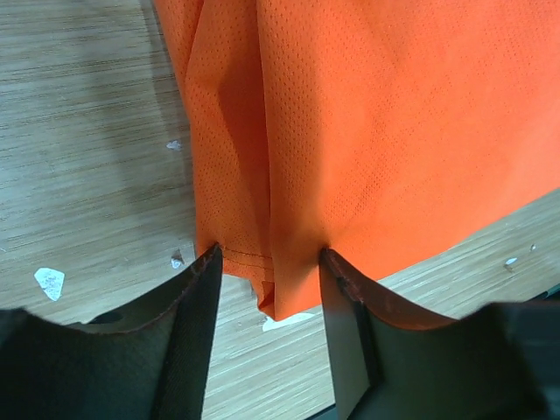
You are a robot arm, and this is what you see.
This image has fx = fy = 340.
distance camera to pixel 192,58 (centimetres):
10
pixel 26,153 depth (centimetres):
11
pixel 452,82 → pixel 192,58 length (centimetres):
11
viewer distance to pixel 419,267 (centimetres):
24
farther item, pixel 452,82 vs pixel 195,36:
pixel 452,82
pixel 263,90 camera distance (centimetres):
11
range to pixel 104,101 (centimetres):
11
